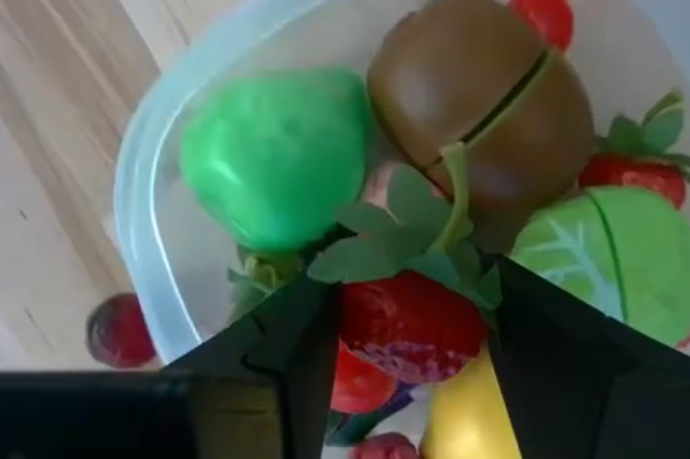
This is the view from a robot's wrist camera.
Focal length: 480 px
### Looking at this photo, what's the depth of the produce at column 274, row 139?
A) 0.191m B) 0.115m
B)

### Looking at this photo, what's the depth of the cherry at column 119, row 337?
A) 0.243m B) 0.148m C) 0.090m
B)

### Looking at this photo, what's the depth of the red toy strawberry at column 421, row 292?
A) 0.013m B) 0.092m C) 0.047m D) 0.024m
B)

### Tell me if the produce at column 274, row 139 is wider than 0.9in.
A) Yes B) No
A)

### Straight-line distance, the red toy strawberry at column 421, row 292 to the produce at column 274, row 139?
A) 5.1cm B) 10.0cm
A)

